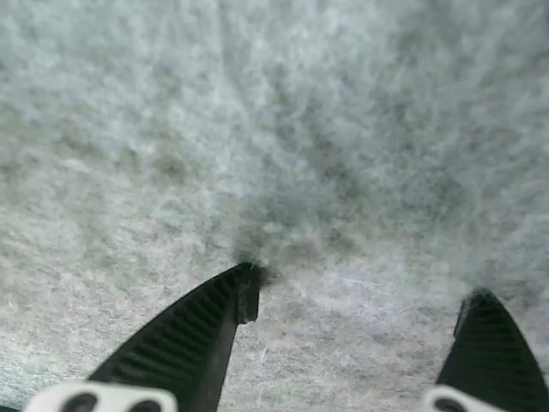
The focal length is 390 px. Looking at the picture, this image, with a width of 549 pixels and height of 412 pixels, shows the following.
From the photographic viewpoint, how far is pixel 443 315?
115mm

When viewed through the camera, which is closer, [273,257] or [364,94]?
[364,94]

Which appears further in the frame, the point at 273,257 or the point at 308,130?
the point at 273,257

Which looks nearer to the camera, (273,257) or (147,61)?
(147,61)

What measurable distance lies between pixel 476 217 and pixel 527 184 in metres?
0.012

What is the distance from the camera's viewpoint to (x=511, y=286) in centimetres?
10.1

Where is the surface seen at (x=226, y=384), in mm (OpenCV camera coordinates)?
(-25, 79, 172)

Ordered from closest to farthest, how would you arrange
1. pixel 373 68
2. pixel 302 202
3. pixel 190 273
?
pixel 373 68 → pixel 302 202 → pixel 190 273

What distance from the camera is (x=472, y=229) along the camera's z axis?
3.49 inches

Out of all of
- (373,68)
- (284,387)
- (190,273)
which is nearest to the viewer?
(373,68)

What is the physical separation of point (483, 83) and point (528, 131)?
0.014 m

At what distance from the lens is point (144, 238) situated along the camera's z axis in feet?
0.346

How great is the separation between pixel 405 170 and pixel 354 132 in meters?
0.014

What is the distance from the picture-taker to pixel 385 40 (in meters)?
0.061

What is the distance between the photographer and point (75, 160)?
0.088 m

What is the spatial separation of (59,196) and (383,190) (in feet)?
0.259

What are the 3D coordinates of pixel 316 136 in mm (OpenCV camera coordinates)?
(7, -14, 76)

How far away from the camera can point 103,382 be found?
0.240 feet

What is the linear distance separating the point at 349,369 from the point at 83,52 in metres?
0.135

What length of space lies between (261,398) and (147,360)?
0.387ft

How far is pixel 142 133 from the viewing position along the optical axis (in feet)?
0.264

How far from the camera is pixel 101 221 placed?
10.3 cm

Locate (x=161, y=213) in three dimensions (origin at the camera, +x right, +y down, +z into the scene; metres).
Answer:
(-0.030, 0.002, 0.097)
